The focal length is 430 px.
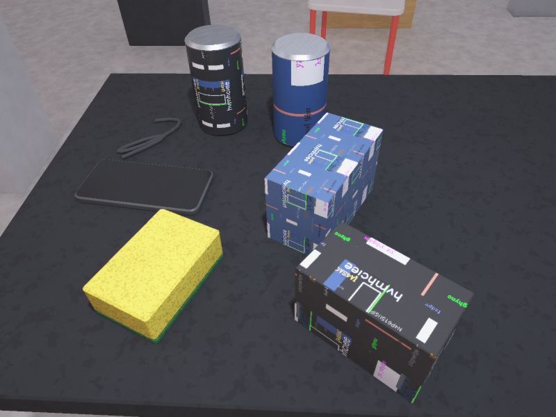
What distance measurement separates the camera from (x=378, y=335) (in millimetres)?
295

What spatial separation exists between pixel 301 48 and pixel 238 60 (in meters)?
0.082

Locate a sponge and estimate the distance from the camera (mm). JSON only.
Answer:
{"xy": [156, 274], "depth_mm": 359}

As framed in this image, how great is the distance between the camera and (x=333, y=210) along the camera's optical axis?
378mm

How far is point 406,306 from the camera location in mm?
291

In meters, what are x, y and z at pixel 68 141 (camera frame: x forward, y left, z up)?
(0.564, 0.276, 0.088)

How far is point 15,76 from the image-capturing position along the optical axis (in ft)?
5.579

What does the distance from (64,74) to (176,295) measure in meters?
2.588

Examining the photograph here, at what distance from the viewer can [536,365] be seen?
0.337 metres

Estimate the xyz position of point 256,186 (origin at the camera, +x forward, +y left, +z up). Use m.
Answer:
(0.493, 0.024, 0.025)

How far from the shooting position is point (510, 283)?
0.392m

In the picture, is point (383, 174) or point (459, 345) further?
point (383, 174)

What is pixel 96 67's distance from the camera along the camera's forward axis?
2551 mm

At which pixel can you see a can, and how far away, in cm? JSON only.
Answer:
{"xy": [217, 78], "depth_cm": 50.4}

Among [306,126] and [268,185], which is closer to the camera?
[268,185]

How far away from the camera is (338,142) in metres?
0.414

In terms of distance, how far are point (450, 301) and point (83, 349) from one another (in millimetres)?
291

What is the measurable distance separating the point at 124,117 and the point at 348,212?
1.178ft

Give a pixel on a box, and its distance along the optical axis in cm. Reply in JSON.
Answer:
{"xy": [321, 181], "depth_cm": 37.4}
